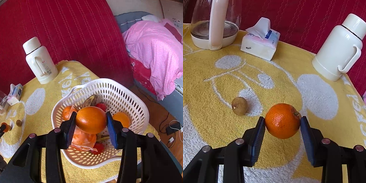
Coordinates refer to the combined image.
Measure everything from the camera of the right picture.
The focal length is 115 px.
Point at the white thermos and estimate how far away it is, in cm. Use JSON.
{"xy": [340, 47], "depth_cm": 30.6}
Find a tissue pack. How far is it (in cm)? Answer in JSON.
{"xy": [260, 41], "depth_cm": 26.7}
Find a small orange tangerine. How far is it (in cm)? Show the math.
Position in the image: (282, 120)
Edges: (267, 113), (299, 129)
Apparent size = √((299 − 267)² + (129 − 113)²) = 36 px
Real size ≈ 3.7 cm
Depth = focal length × real size ÷ apparent size = 115 × 3.7 ÷ 36 = 11.8 cm
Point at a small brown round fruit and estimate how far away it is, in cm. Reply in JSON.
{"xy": [239, 106], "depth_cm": 15.7}
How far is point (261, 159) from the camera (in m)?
0.136
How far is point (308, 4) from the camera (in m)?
0.572
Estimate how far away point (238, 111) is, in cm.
15.7
